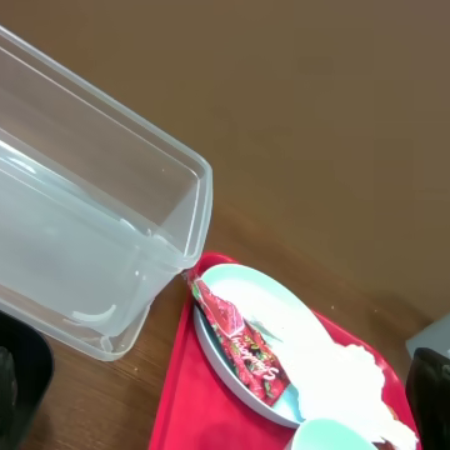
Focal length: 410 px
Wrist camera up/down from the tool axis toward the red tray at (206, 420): Down
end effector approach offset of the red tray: 135 mm
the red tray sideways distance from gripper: Left by 5 mm
